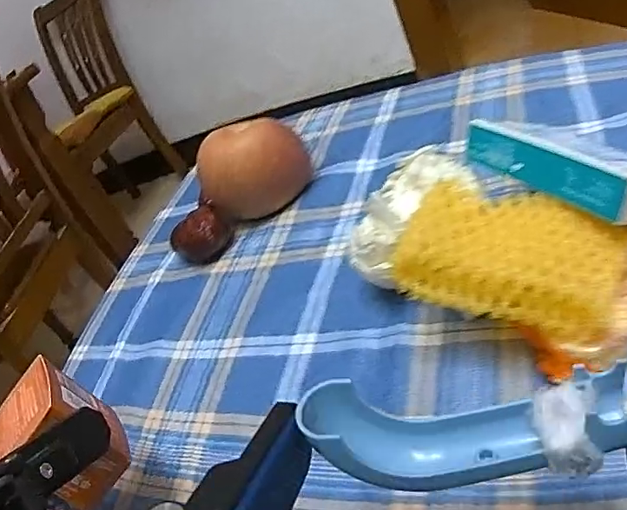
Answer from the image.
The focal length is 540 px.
Prompt: Tell me if the spot at column 46, row 270 is farther away than the spot at column 534, row 294.
Response: Yes.

Prompt: Tell me if the spot at column 537, row 7 is farther away than the spot at column 403, row 478.
Response: Yes.

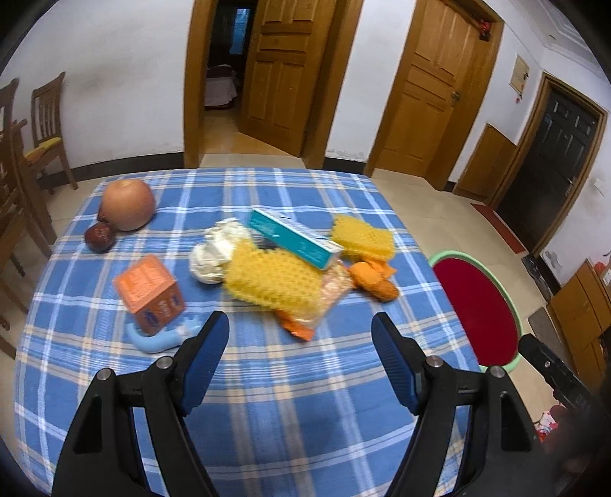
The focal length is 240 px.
Prompt: Tell me if the spot at column 301, row 430 is farther away than the spot at column 398, row 158.
Response: No.

Prompt: Tell me if the spot at column 354, row 323 is farther away than the spot at column 181, row 90.
Response: No.

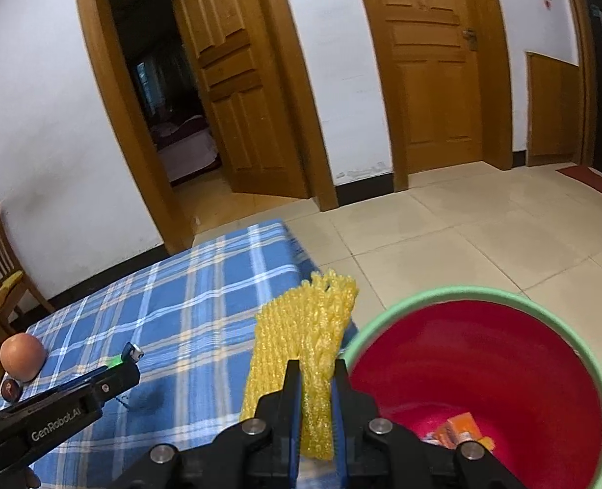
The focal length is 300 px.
Prompt: Tell me if the spot at column 344, row 428 is farther away than the spot at column 162, row 400.
Response: No.

Prompt: Tell me if the spot at column 266, row 215 is farther away than the spot at column 501, row 400.
Response: Yes.

